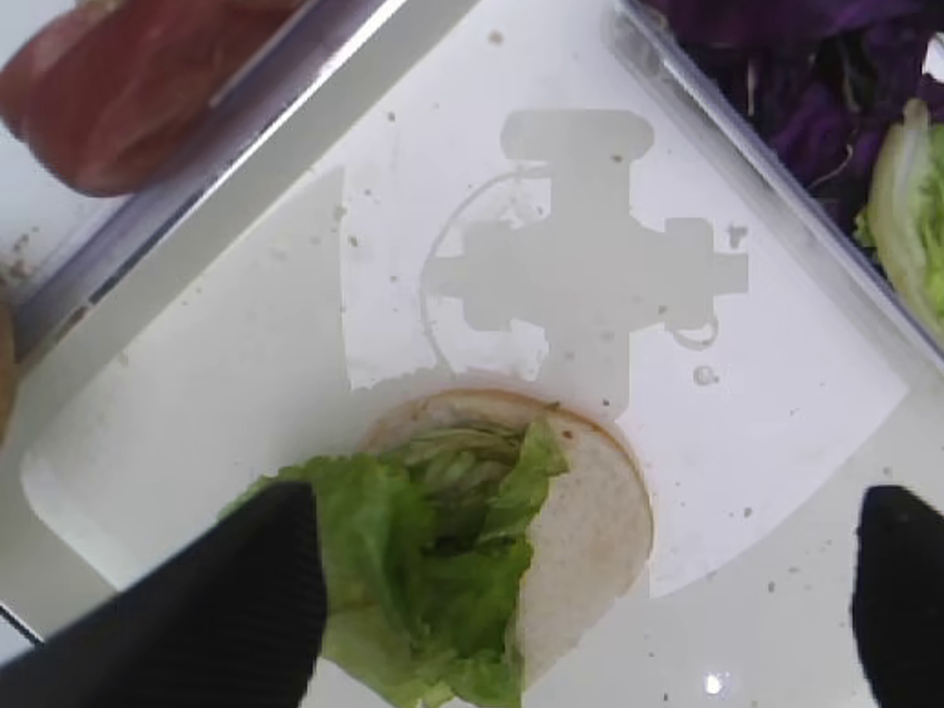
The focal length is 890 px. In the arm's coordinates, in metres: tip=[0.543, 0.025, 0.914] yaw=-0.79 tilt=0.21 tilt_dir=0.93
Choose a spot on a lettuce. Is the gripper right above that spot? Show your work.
Lettuce: pixel (425, 522)
Going straight down, the gripper lands at: (600, 338)
Error right in the image ≈ -0.044 m
Error up in the image ≈ -0.040 m
Image right, in the arm's axes = (cos(yaw), sin(yaw)) = (cos(-0.79), sin(-0.79)) = (0.704, -0.710)
Image up, in the arm's axes = (-sin(yaw), cos(yaw)) = (0.710, 0.704)
Move = error right * image right + error up * image up = -0.044 * (0.704, -0.710) + (-0.040) * (0.710, 0.704) = (-0.059, 0.003) m
New position = tip + move = (0.543, 0.025) + (-0.059, 0.003) = (0.484, 0.028) m
Distance to move = sqrt((-0.059)^2 + 0.003^2) = 0.059 m
Lined up (within 0.02 m)? 0.059 >= 0.02, so no
